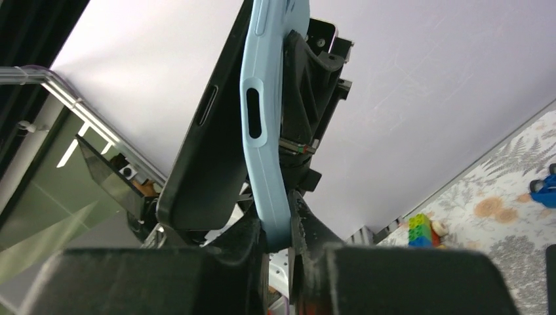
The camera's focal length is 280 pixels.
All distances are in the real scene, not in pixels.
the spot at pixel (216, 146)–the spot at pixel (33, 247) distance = 167.0 in.
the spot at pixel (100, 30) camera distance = 28.3 in.
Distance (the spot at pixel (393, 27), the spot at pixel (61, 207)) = 140.8 in.
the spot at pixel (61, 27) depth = 79.3 in.
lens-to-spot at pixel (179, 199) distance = 4.7 in.
